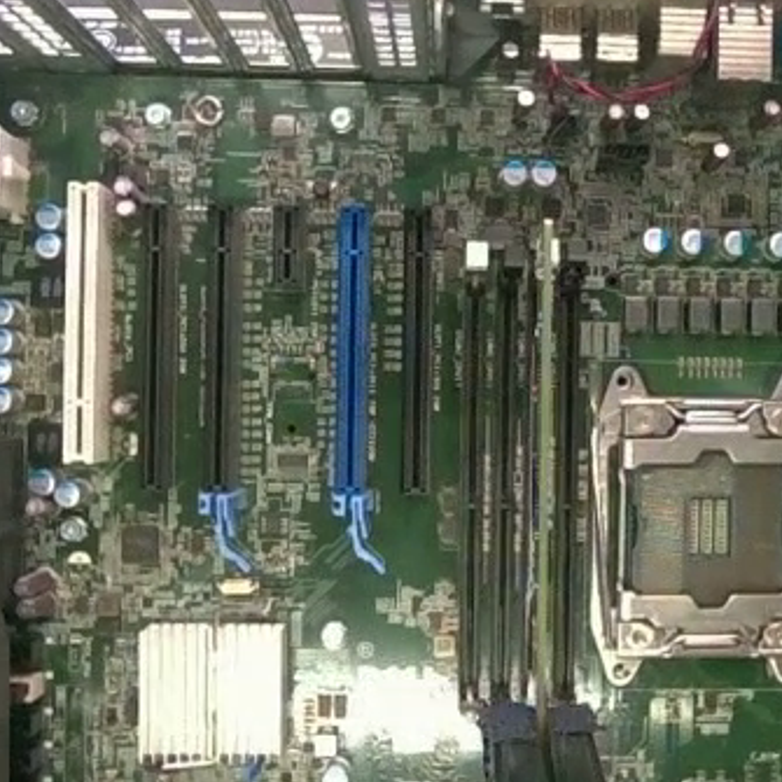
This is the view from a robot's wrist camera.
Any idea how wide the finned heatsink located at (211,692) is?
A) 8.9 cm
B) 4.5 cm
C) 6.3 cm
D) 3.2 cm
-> B)
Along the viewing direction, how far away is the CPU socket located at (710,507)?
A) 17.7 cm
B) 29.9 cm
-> B)
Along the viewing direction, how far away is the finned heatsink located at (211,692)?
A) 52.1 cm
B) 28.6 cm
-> B)
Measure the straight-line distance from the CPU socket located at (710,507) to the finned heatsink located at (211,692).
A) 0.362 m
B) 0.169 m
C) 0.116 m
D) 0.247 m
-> B)
